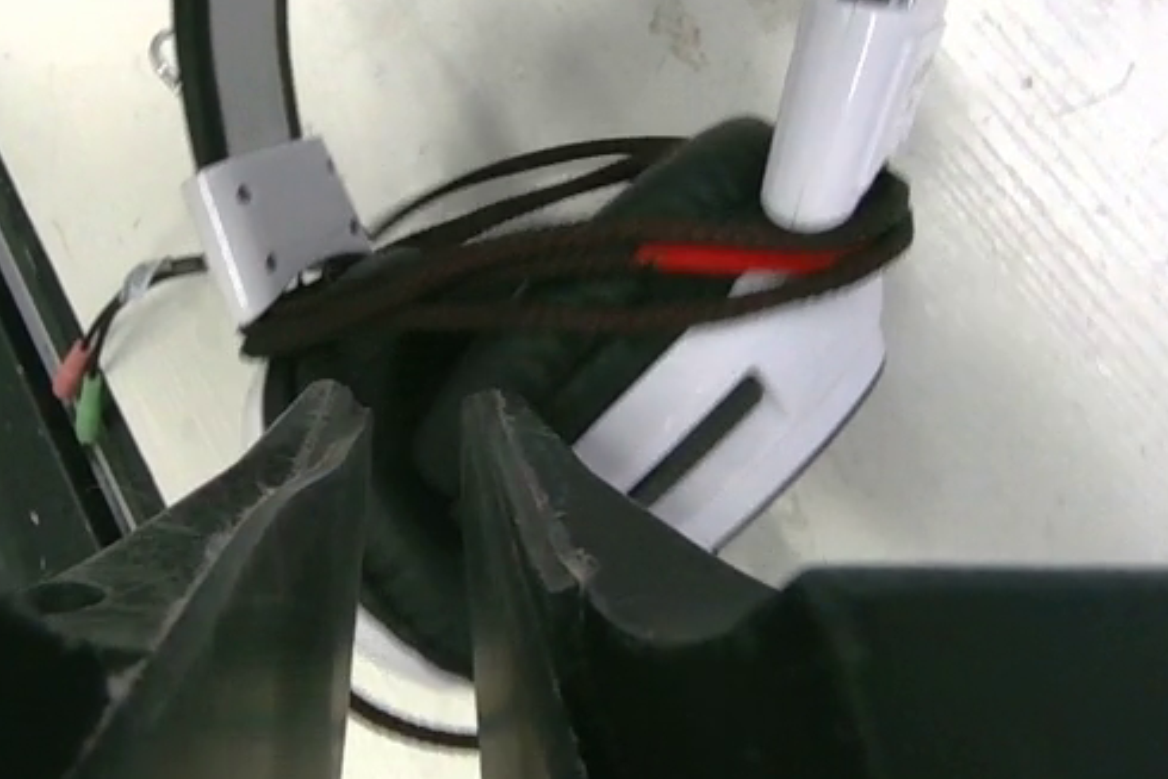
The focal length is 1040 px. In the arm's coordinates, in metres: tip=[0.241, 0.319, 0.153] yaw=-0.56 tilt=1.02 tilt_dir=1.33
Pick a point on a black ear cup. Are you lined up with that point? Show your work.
Black ear cup: pixel (413, 375)
Going straight down, the gripper lands at: (665, 378)
Error right in the picture ~ -0.022 m
Error up in the picture ~ 0.003 m
Picture right, in the arm's axes = (cos(yaw), sin(yaw)) = (cos(-0.56), sin(-0.56)) = (0.847, -0.531)
Picture up, in the arm's axes = (-sin(yaw), cos(yaw)) = (0.531, 0.847)
Move = error right * picture right + error up * picture up = -0.022 * (0.847, -0.531) + 0.003 * (0.531, 0.847) = (-0.017, 0.014) m
Goal = tip + move = (0.241, 0.319) + (-0.017, 0.014) = (0.224, 0.333) m
Distance to move = sqrt((-0.017)**2 + 0.014**2) = 0.022 m
Lined up (within 0.02 m)? 0.022 >= 0.02, so no
